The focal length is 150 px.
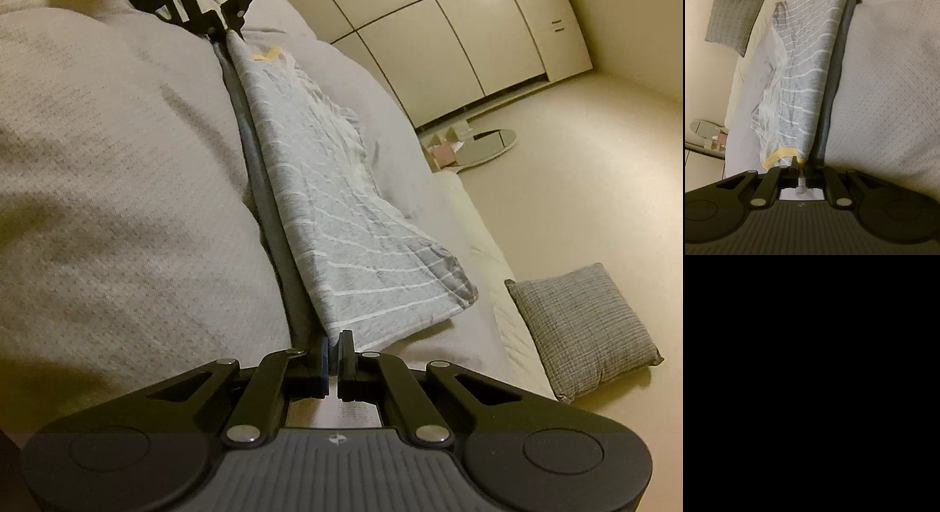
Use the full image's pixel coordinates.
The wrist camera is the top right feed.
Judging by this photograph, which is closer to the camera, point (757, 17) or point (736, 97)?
point (757, 17)

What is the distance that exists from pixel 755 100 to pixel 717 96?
0.965 meters

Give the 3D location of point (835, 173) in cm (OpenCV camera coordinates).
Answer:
(1.6, 3.0, 9.3)

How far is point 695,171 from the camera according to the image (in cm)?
133.5

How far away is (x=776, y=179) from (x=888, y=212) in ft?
0.211

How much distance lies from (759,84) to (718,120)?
44.81 inches

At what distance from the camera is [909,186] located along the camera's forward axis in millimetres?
66

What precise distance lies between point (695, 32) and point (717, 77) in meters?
0.432

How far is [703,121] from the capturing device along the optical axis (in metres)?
1.242

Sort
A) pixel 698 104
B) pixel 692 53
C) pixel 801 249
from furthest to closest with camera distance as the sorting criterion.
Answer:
pixel 698 104 > pixel 692 53 > pixel 801 249

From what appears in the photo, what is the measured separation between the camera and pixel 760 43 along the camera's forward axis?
1.988 feet

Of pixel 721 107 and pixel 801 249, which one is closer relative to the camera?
pixel 801 249

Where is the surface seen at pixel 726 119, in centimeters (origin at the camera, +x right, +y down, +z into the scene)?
(-77.8, -7.6, 117.9)

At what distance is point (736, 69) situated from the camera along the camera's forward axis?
0.826 metres

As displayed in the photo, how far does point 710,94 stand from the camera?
1.041 meters

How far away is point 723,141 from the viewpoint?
1445 mm

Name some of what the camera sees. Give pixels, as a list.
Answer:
- yellow neckband (778, 155)

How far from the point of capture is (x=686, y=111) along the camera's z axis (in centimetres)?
107.7
